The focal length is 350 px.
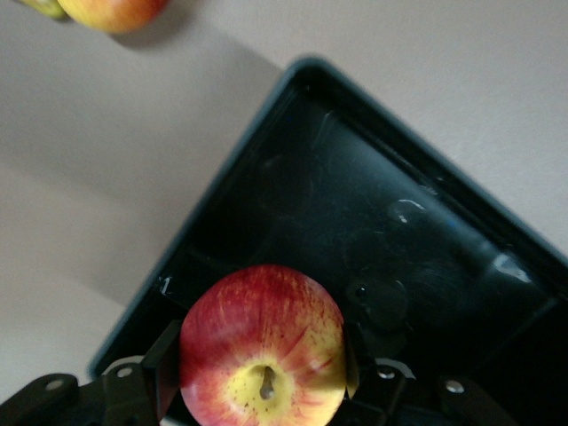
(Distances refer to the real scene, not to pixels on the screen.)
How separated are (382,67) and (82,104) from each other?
0.742 ft

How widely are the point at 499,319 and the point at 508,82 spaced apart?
8.25 inches

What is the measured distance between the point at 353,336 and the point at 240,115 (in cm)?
18.5

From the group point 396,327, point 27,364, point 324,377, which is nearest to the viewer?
point 324,377

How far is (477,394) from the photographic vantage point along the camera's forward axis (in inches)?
3.94

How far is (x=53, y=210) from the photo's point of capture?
289 millimetres

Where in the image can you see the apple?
(264, 343)

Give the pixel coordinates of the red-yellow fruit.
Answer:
(111, 11)

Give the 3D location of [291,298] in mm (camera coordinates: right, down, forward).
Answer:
(2, 32, 136)

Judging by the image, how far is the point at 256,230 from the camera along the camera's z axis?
0.29m

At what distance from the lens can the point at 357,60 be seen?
24.6 centimetres

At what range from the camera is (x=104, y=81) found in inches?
9.98

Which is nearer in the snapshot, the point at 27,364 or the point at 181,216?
the point at 181,216

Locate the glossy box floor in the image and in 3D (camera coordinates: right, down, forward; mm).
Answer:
(426,257), at (120, 35, 296)

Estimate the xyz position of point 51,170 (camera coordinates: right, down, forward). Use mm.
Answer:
(-192, -37, 278)

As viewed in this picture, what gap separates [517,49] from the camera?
242mm

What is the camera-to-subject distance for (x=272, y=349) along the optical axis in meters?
0.13

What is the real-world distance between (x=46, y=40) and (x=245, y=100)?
0.15 meters

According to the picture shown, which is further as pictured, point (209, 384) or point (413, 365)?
point (413, 365)

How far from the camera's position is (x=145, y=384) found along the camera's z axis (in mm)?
106
